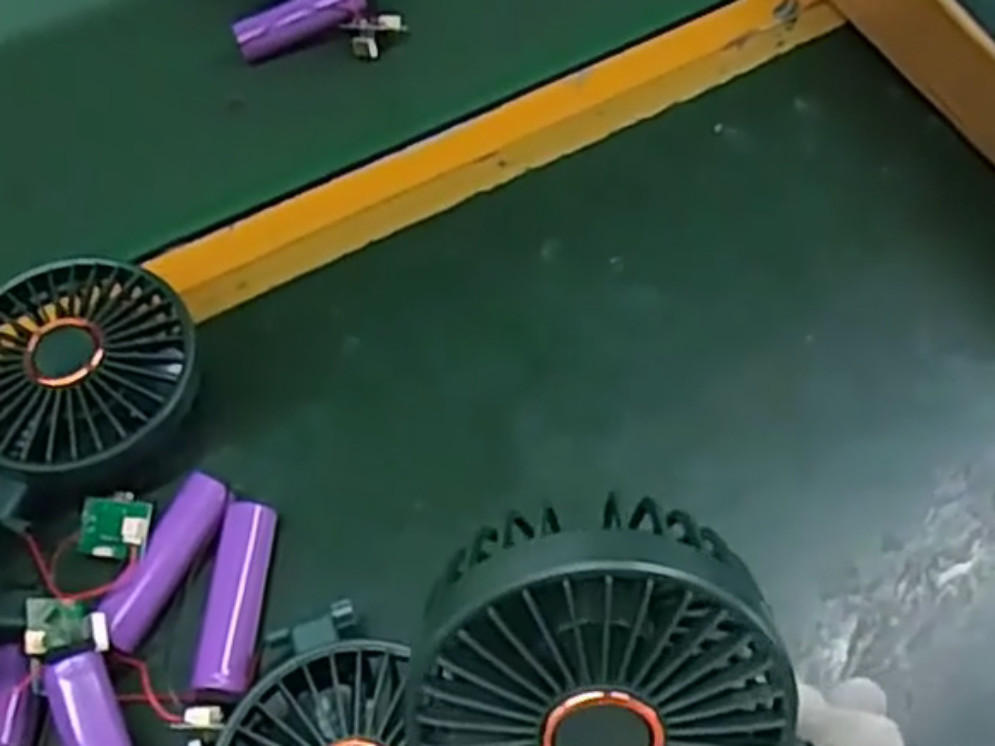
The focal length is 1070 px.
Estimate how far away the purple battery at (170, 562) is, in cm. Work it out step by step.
Opposite edges: (219, 481), (110, 640)
Real size ≈ 6.9 cm
Size in the image = √((219 - 110)² + (640 - 481)²) = 193 px
Depth = focal length × real size / size in the image = 1070 × 6.9 / 193 = 38.3 cm
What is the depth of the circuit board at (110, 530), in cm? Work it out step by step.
Opposite edges: (80, 525), (150, 525)
Real size ≈ 2.5 cm
Size in the image = 150 - 80 = 70 px
Depth = focal length × real size / size in the image = 1070 × 2.5 / 70 = 38.2 cm
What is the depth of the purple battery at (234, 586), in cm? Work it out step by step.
Opposite edges: (255, 503), (218, 693)
Real size ≈ 6.8 cm
Size in the image = √((255 - 218)² + (693 - 503)²) = 194 px
Depth = focal length × real size / size in the image = 1070 × 6.8 / 194 = 37.5 cm
